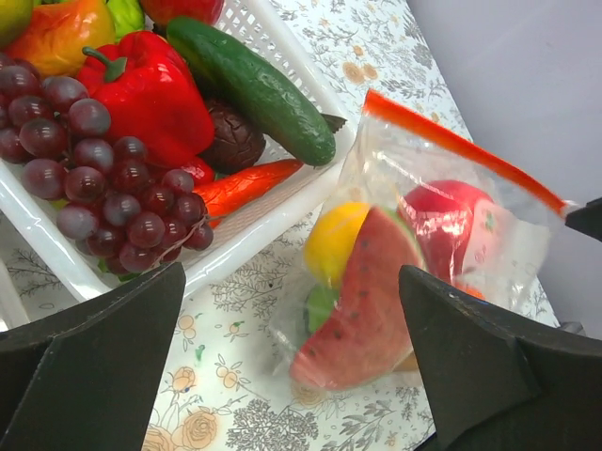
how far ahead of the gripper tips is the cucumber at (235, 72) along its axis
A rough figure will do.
8 inches.

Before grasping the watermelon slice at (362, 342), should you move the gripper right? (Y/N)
Y.

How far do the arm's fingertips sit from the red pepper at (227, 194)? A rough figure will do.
7 inches.

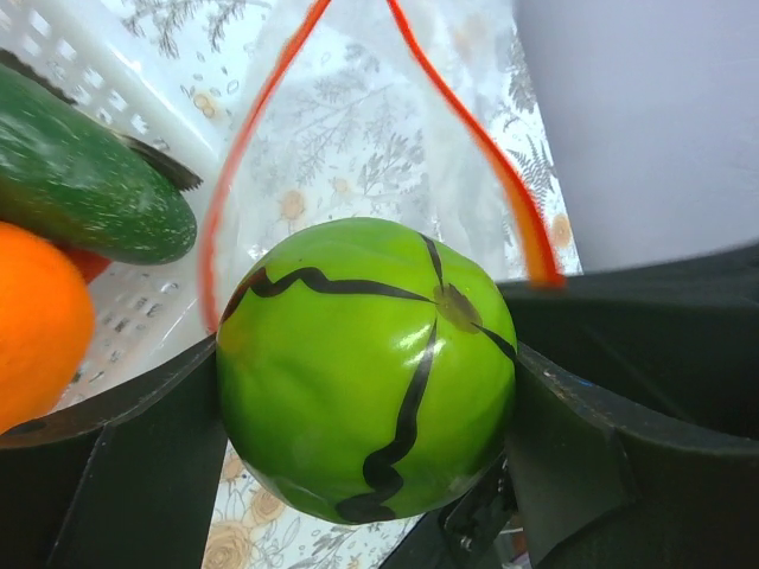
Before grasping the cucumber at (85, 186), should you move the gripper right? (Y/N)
N.

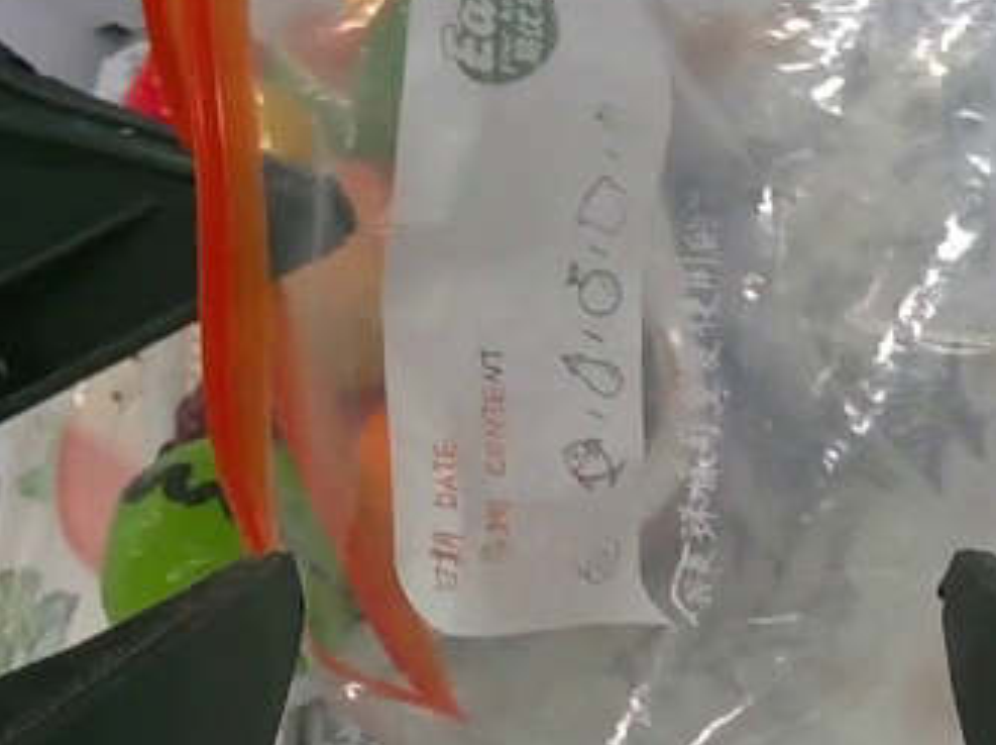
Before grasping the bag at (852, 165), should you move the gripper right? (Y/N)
Y.

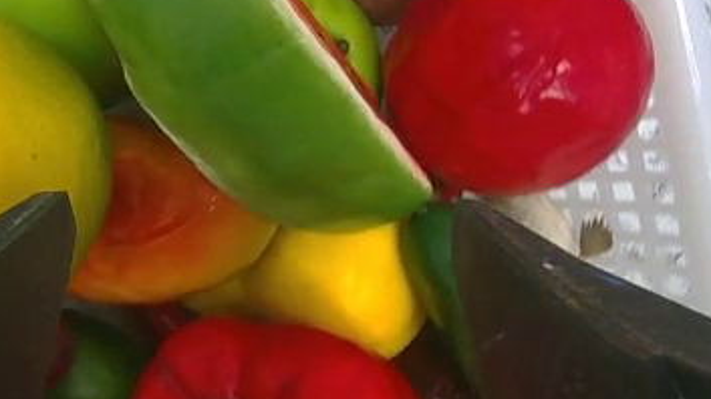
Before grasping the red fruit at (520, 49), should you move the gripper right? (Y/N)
Y.

